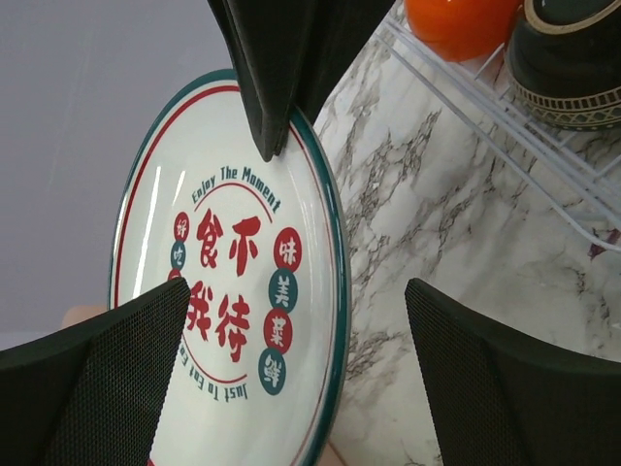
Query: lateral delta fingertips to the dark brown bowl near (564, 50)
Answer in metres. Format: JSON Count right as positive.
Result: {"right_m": 0.132}
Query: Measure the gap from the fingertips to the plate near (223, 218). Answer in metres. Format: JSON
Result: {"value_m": 0.058}
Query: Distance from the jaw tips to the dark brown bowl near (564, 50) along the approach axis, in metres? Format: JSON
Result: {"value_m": 0.111}
